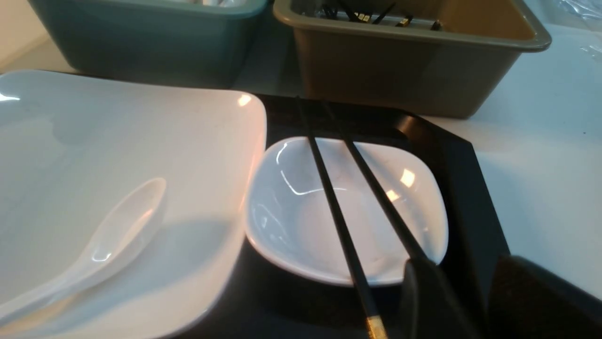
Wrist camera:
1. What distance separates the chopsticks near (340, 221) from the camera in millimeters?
About 288 mm.
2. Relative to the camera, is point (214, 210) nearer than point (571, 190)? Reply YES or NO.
YES
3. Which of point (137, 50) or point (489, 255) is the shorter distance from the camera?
Point (489, 255) is closer to the camera.
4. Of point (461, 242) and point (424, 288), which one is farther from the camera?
I think point (461, 242).
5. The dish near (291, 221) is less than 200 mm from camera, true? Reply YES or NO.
NO
